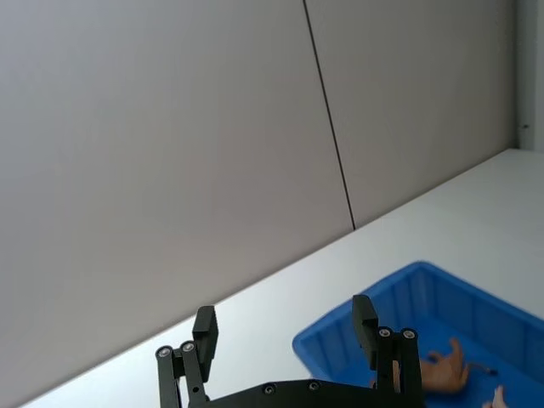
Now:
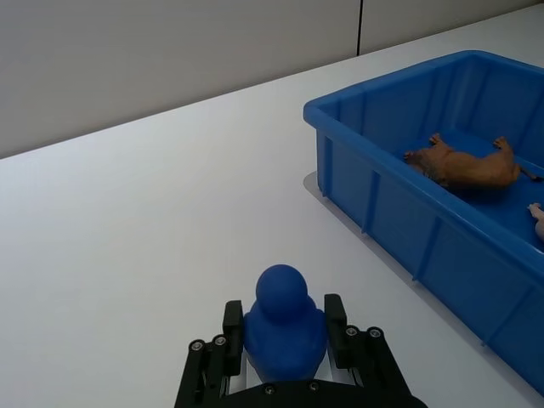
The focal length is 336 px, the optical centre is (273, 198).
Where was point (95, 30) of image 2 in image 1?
[154, 265]
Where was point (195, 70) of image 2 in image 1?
[225, 272]
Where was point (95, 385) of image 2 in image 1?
out of view
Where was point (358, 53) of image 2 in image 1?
[354, 228]
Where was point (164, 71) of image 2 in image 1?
[203, 279]
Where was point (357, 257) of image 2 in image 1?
out of view
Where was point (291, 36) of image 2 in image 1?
[296, 230]
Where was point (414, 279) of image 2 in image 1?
out of view
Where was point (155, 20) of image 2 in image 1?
[195, 249]
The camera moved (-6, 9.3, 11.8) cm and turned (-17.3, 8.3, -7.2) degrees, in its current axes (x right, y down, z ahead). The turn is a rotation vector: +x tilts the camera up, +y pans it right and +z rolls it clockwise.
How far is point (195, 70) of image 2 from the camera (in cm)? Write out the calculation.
In image 1: (225, 272)
Lens distortion: small
Corrected for the turn = (225, 272) rotated by (17.3, -8.3, 7.2) degrees = (172, 160)
Parallax in y = 160 - 70 = 90 px
Pixels from centre = 160 - 198 = -38 px
Depth = (focal length * move down - pixels from centre * move ahead) / parallax = (336 * 9.3 - (-38) * 11.8) / 90 = (3124.8 - (-448.4)) / 90 = 3573.2 / 90 = 39.7 cm
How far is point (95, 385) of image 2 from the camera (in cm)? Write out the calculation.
In image 1: out of view, so can't triangulate
Estimated depth: about 16.1 cm
